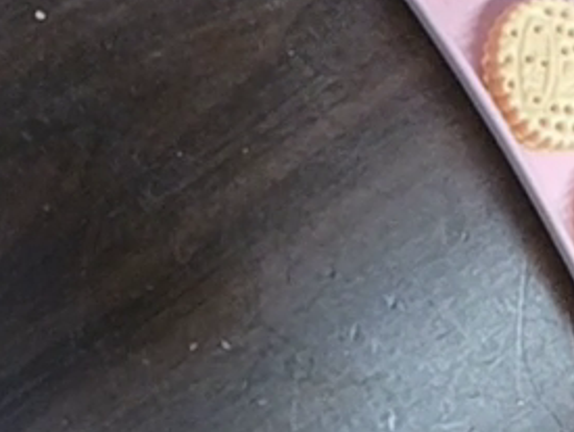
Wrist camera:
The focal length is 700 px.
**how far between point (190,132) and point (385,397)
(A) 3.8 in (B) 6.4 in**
A

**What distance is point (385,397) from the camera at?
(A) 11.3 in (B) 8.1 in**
B

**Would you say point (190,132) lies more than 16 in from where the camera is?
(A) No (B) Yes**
A

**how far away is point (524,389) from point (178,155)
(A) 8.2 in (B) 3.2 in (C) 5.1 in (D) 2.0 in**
C

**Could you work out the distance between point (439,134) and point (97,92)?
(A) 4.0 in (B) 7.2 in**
A

